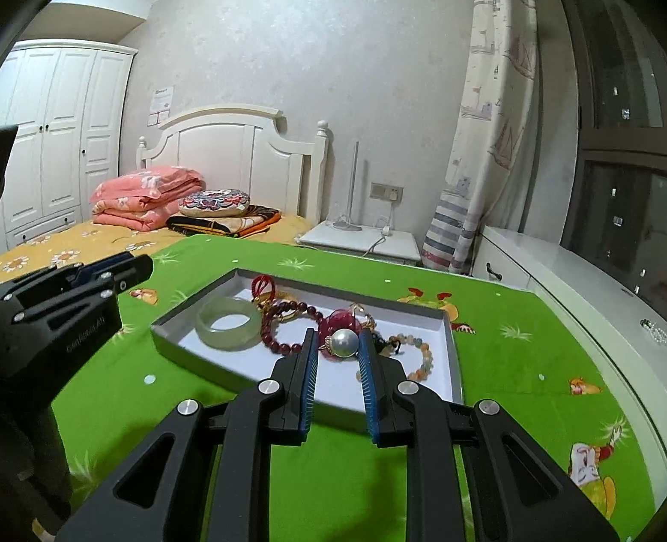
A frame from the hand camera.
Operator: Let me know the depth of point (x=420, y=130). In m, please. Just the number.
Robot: 1.205
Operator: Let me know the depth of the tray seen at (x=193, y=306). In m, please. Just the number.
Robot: 0.277
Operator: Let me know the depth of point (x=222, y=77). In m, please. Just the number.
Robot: 1.280
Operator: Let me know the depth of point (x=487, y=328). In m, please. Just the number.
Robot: 0.323
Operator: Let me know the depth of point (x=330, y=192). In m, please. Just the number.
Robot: 1.433
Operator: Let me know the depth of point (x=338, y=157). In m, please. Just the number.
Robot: 1.351
